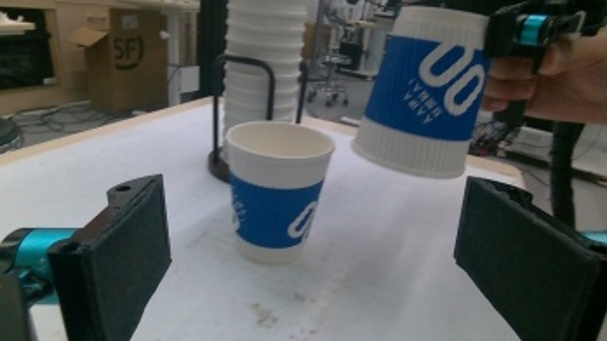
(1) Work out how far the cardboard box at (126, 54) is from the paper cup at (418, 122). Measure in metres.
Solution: The real-world distance between the cardboard box at (126, 54) and the paper cup at (418, 122) is approximately 2.64 m.
